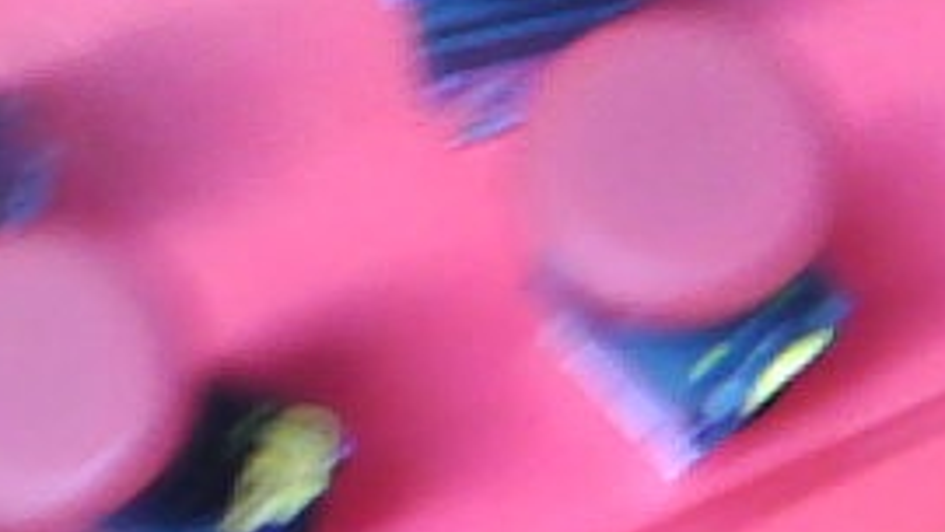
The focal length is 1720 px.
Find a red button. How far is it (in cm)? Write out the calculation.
Position in the image: (677, 155)
Endpoints: (679, 15), (679, 323)
Apparent size = 323 − 15 = 308 px
Real size ≈ 3.7 cm
Distance from the camera = focal length × real size ÷ apparent size = 1720 × 3.7 ÷ 308 = 20.7 cm
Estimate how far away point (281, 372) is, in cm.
27.9
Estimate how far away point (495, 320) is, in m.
0.278
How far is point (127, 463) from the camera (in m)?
0.197
